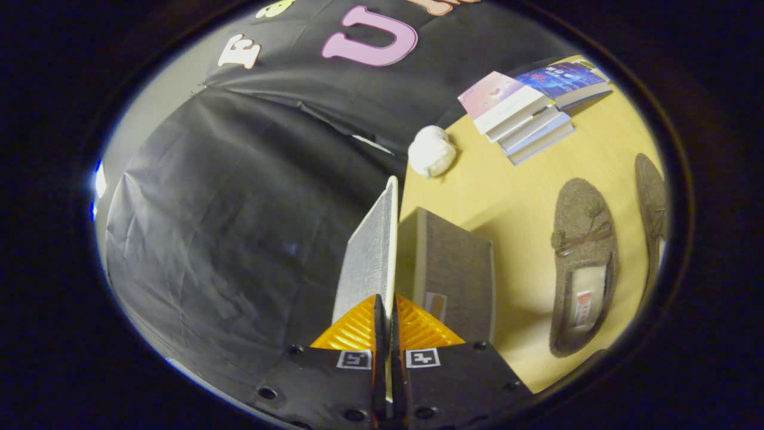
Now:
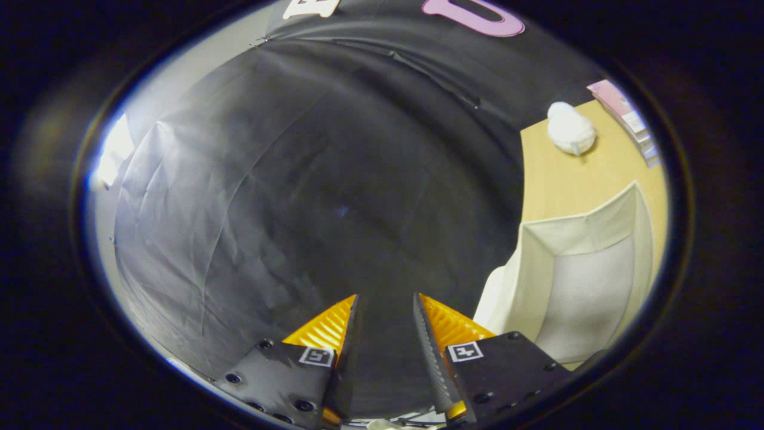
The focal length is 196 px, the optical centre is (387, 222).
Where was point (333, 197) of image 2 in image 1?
[252, 240]
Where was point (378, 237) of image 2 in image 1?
[286, 267]
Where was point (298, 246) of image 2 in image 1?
[234, 277]
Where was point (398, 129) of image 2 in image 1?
[295, 182]
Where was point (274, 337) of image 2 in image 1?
[231, 345]
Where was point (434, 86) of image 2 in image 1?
[332, 135]
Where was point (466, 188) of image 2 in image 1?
[354, 222]
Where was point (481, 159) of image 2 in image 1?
[371, 194]
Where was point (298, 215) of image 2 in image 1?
[231, 254]
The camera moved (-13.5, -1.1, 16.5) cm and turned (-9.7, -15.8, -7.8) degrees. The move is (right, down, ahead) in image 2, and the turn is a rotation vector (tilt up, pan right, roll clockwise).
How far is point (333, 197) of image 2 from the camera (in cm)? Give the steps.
Match in image 1: (252, 240)
Lens distortion: too large to triangulate
Depth by eye ≈ 39.0 cm
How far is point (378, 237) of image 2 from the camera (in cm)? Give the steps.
Match in image 1: (286, 267)
Lens distortion: too large to triangulate
Depth by eye ≈ 41.7 cm
